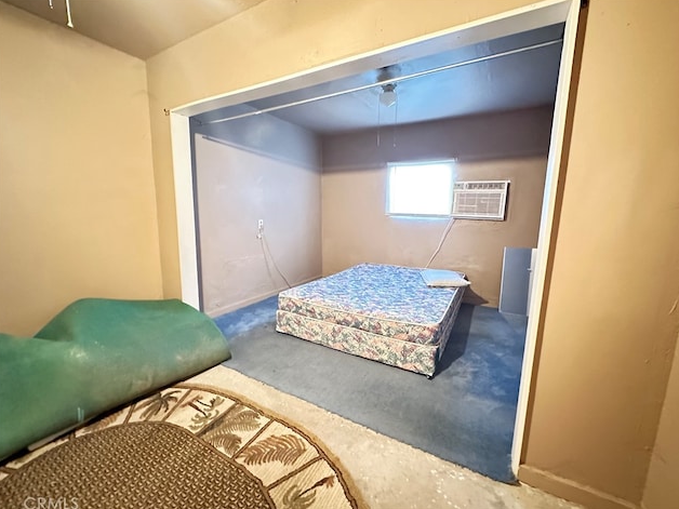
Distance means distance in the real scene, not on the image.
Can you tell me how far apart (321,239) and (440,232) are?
6.43 ft

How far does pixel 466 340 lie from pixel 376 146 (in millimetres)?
2914

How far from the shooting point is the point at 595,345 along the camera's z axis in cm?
99

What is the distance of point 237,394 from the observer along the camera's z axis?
1721 mm

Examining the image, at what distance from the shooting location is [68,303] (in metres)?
2.08

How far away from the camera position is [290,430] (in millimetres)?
1435

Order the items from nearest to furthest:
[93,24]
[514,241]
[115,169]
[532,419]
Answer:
1. [532,419]
2. [93,24]
3. [115,169]
4. [514,241]

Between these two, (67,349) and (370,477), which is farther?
(67,349)

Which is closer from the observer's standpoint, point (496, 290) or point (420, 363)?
point (420, 363)

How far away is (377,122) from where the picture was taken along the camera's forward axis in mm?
3622

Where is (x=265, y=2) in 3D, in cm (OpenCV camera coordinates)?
(-44, -150, 158)

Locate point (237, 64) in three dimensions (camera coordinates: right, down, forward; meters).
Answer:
(-0.67, -1.25, 1.75)

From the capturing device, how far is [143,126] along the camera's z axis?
7.66ft

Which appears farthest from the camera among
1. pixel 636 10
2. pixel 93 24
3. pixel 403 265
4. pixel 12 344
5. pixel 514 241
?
pixel 403 265

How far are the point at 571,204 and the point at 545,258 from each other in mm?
218

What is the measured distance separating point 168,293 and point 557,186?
299 centimetres

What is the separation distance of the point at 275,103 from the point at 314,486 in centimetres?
337

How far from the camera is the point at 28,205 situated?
1.83 m

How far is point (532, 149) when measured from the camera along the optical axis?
122 inches

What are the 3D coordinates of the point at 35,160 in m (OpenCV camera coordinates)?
(-2.09, -0.65, 1.84)

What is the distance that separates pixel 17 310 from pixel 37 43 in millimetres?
1818

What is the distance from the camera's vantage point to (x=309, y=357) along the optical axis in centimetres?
220

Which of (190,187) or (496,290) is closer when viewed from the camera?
(190,187)
